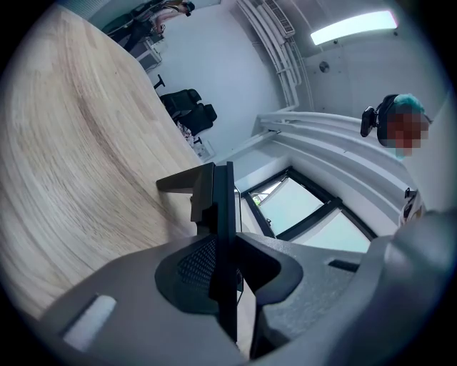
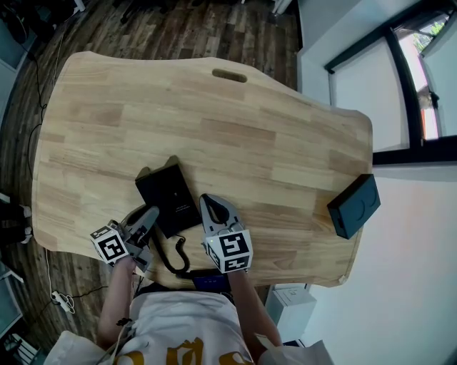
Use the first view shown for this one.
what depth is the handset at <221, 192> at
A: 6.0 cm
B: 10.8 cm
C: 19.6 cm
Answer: B: 10.8 cm
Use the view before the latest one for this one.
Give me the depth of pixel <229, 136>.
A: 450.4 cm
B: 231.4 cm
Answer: B: 231.4 cm
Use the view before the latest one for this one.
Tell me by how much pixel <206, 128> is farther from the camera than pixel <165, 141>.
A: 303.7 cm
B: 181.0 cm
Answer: B: 181.0 cm
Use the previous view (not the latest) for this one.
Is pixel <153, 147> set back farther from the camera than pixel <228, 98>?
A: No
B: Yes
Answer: A: No
